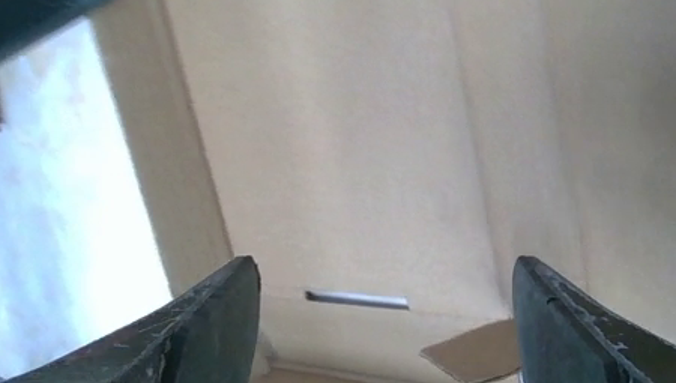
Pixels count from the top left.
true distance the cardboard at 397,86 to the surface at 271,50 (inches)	2.3
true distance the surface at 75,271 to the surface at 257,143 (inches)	7.6
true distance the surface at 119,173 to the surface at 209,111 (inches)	3.4
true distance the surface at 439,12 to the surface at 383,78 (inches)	1.2
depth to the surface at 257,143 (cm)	26.7
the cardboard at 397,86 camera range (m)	0.214
